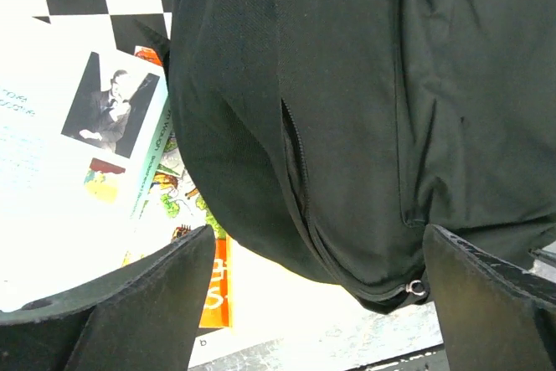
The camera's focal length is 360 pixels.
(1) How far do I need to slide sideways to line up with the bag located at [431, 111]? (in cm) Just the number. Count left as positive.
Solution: -9.9
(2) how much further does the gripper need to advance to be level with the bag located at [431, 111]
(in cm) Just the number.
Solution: 17.4
